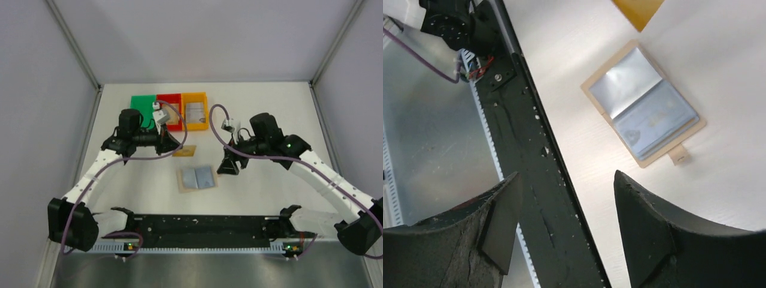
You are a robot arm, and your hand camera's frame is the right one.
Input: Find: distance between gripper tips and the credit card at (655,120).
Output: 21.3 centimeters
